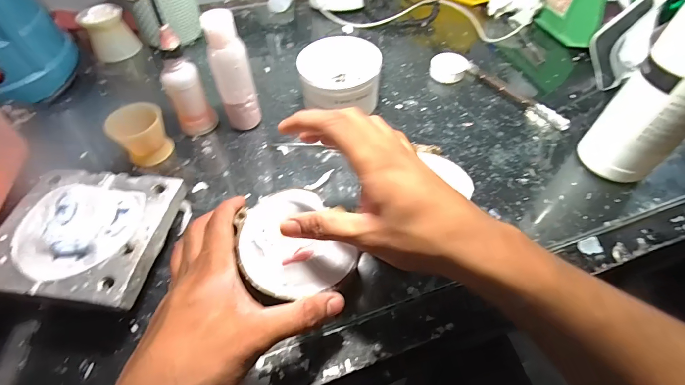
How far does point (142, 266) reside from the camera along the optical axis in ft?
0.872

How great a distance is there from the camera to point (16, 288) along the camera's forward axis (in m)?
0.247

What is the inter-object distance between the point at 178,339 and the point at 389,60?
1.440 feet

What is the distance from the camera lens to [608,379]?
0.691 ft

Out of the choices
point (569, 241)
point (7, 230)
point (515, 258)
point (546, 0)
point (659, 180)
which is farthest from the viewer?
point (546, 0)

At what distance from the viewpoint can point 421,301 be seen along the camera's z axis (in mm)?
287

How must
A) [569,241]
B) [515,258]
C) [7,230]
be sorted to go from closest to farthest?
[515,258]
[7,230]
[569,241]

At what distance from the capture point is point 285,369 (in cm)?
25.5

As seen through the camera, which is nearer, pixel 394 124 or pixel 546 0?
pixel 394 124

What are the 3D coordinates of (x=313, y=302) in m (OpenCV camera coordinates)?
(-0.020, 0.075, 0.235)

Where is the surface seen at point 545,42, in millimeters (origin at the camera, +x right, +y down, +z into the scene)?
(328, -243, 558)

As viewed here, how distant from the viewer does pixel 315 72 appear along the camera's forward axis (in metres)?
0.381

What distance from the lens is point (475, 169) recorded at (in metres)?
0.374

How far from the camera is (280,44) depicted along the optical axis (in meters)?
0.529

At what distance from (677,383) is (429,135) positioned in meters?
0.286

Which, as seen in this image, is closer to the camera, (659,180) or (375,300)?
(375,300)

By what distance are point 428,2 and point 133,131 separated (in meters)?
0.479

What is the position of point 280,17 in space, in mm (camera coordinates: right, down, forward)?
(-103, -292, 575)

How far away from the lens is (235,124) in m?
0.401

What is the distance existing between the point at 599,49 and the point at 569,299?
1.218ft

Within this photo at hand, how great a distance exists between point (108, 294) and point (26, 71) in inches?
13.18

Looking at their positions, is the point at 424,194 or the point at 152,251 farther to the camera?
the point at 152,251

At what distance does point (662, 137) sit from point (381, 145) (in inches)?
10.68
